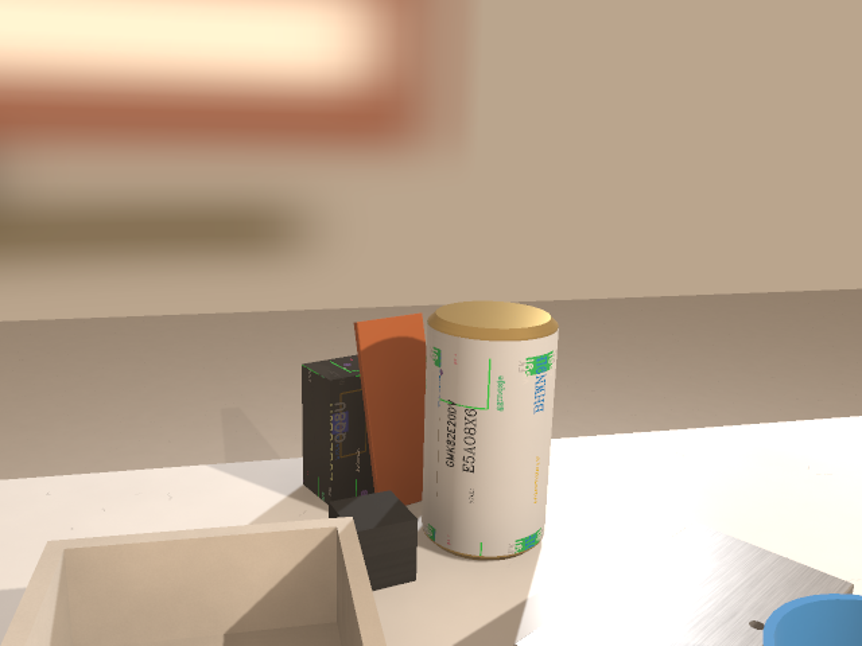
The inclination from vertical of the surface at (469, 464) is 0°.
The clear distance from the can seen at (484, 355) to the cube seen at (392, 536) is 0.020m.
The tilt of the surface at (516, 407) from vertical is 0°.
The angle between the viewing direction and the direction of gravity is 75°.
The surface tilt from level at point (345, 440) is 90°.
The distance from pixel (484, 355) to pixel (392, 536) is 0.095m.
